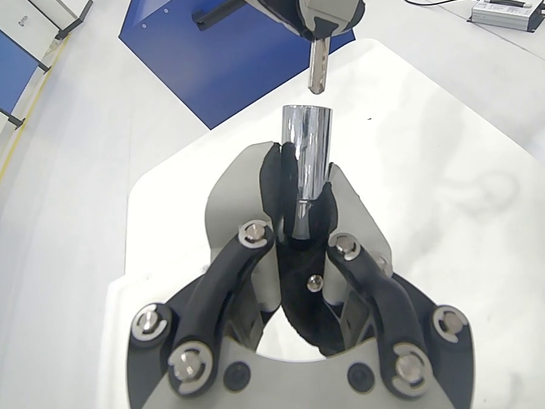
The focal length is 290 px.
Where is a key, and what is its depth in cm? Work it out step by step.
Pixel: (318, 69)
Edges: (315, 94), (321, 39)
Apparent span = sqrt((321 - 315)^2 + (94 - 39)^2) = 55 px
Actual span ≈ 2.0 cm
Distance from the camera = focal length * actual span / apparent span = 290 * 2.0 / 55 = 10.5 cm
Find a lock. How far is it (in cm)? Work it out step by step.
Pixel: (305, 140)
Edges: (303, 202), (307, 105)
Apparent span = sqrt((307 - 303)^2 + (202 - 105)^2) = 97 px
Actual span ≈ 3.9 cm
Distance from the camera = focal length * actual span / apparent span = 290 * 3.9 / 97 = 11.7 cm
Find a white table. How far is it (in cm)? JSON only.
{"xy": [478, 242], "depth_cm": 30.2}
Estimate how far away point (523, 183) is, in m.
0.312
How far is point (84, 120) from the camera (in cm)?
252.7
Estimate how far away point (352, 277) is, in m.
0.084
